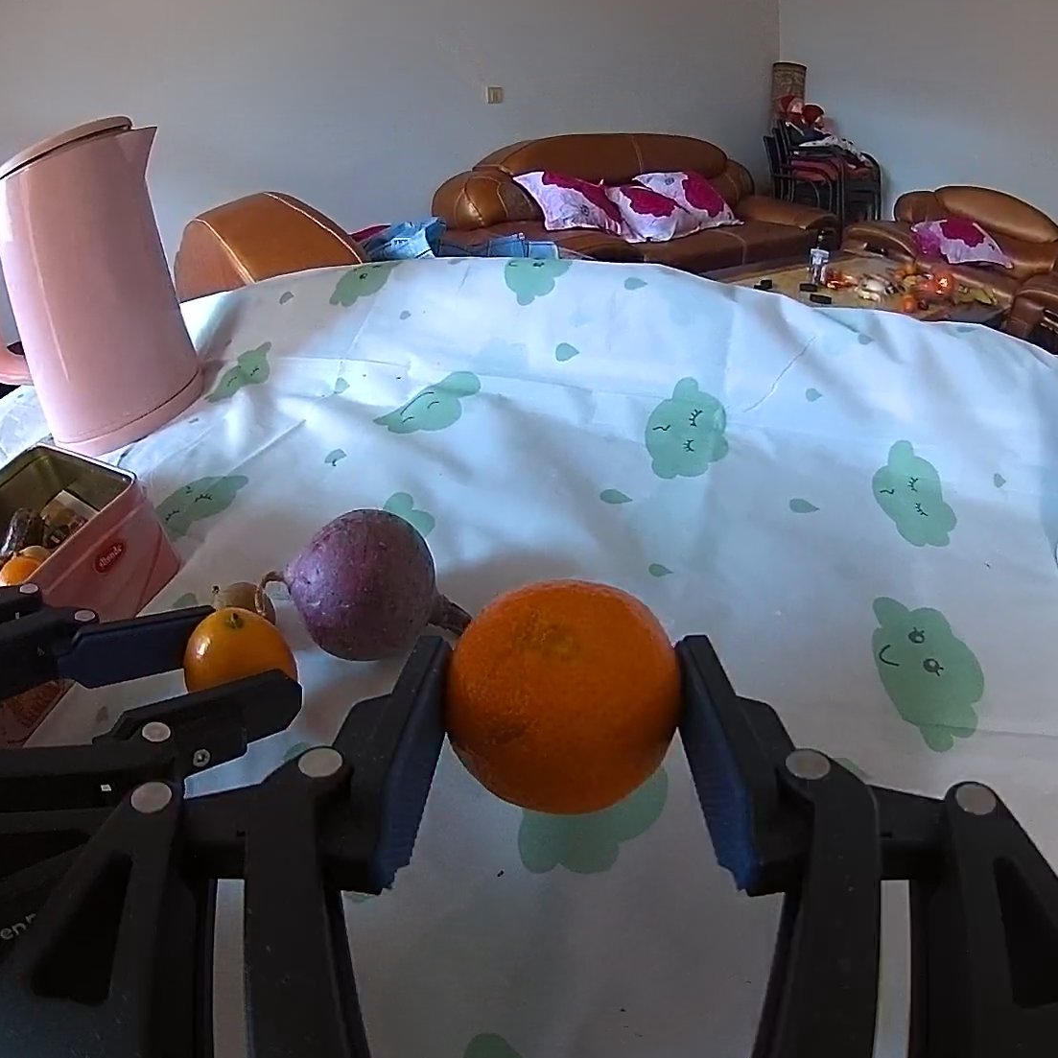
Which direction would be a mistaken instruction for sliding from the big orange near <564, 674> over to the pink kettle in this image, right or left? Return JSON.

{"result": "right"}

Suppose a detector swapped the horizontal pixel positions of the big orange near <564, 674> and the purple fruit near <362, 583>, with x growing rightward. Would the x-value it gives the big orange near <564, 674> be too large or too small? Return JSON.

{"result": "too small"}

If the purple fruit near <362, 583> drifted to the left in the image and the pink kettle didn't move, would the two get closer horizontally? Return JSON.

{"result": "yes"}

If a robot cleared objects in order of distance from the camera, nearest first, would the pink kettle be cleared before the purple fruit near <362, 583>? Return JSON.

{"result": "no"}

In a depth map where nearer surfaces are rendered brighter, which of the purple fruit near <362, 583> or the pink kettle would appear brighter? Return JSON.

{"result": "the purple fruit"}

